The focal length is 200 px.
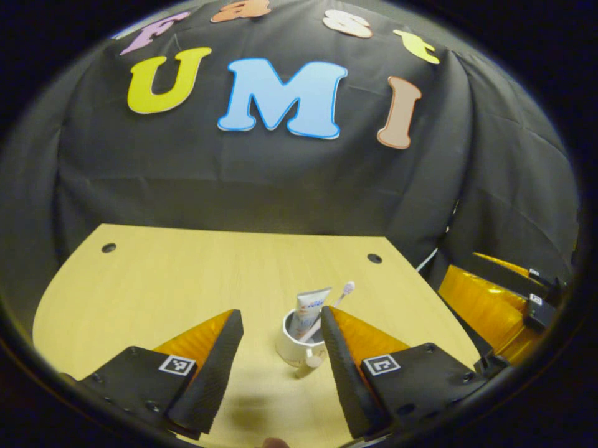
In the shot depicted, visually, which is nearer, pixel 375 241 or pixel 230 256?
pixel 230 256

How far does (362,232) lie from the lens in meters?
0.808

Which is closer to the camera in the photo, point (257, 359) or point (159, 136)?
point (257, 359)

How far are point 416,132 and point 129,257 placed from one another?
105.2cm

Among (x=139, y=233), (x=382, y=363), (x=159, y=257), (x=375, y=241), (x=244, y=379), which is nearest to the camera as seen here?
(x=382, y=363)

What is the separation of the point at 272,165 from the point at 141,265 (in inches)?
20.86

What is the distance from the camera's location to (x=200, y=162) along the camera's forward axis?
1.849 ft

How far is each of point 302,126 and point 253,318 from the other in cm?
62.3

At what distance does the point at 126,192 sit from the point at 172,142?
0.297 meters

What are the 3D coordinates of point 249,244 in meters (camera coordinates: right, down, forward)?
(-0.156, 0.075, 0.614)

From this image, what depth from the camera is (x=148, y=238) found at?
52.3 centimetres

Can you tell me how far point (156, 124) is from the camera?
0.456 meters

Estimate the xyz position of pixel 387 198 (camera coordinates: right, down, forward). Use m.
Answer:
(0.354, -0.118, 0.733)

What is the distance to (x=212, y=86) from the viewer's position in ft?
1.445

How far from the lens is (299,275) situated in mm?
527

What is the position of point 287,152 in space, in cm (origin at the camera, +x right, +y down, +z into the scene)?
(-3.4, -26.4, 60.5)

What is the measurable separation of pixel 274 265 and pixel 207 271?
186mm

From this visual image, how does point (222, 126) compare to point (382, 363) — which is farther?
point (222, 126)

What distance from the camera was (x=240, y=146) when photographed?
568 millimetres

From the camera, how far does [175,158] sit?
53.5cm

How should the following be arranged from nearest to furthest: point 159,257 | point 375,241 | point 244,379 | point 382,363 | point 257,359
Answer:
point 382,363
point 244,379
point 257,359
point 159,257
point 375,241

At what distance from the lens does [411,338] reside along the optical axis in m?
0.352

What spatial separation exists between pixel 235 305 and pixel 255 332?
88 millimetres
